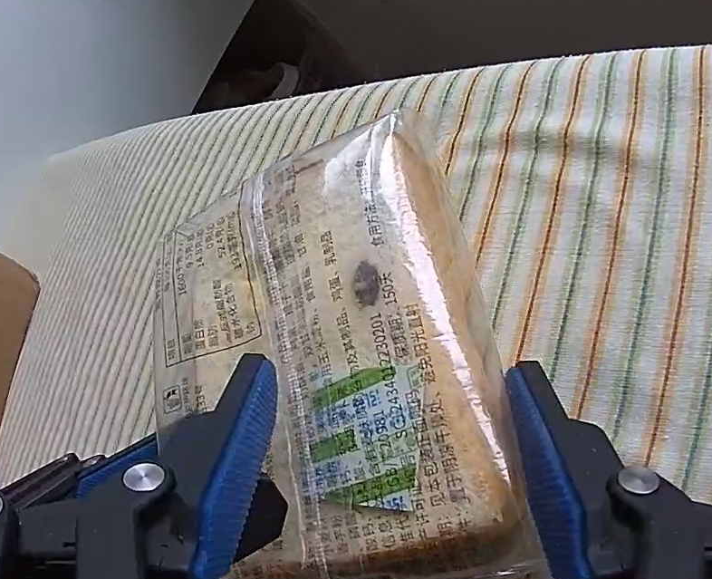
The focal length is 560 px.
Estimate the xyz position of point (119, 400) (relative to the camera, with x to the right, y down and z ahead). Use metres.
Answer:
(-0.108, 0.053, 0.236)

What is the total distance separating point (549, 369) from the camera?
12.9 cm

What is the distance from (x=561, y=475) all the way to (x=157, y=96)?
2.016ft

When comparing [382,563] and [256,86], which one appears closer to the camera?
[382,563]

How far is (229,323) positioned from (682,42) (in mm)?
601

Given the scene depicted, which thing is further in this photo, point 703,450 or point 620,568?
point 703,450

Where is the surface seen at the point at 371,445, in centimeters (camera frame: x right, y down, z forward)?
(0.3, 3.2, 11.3)

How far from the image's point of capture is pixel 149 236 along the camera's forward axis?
0.894ft

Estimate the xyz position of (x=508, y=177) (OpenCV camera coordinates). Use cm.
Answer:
(4.4, -3.2, 15.5)

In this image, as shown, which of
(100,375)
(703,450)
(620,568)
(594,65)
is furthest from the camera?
(100,375)

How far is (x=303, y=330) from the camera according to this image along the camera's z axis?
0.429 ft

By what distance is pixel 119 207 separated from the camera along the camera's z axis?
310 millimetres

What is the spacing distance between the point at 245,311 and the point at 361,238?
0.036 m

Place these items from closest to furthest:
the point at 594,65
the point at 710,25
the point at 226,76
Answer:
the point at 594,65 → the point at 710,25 → the point at 226,76

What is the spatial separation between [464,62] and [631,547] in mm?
721

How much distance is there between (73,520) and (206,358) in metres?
0.069

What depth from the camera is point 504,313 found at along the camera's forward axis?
14.2 cm

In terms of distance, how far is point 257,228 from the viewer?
150 millimetres

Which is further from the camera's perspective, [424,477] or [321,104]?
[321,104]

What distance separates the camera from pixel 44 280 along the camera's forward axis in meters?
0.352

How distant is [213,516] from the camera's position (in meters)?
0.080

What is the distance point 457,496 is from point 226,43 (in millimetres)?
660

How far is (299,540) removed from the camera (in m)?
0.113
